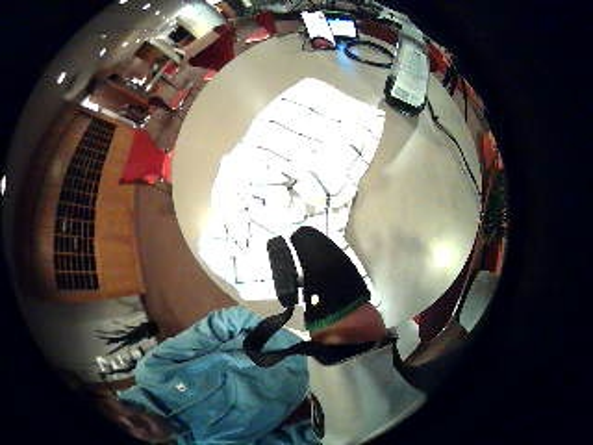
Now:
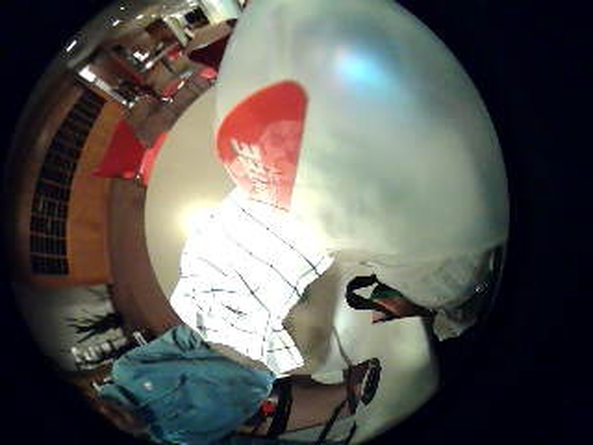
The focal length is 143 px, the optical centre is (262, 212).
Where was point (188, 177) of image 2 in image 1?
[212, 133]
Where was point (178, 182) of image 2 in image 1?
[204, 141]
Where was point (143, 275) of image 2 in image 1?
[178, 280]
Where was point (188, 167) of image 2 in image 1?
[211, 127]
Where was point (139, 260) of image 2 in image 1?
[173, 265]
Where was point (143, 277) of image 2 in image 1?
[178, 281]
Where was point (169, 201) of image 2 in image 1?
[196, 160]
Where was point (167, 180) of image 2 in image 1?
[192, 146]
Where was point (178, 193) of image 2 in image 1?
[205, 149]
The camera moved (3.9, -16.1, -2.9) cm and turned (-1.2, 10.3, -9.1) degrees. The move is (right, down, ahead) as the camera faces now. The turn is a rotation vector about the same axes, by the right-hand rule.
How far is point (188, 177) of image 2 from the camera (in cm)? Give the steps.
In image 1: (212, 133)
Lens distortion: too large to triangulate
Depth ≈ 36.0 cm
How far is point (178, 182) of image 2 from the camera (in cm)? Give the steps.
In image 1: (204, 141)
Lens distortion: too large to triangulate
Depth ≈ 36.7 cm
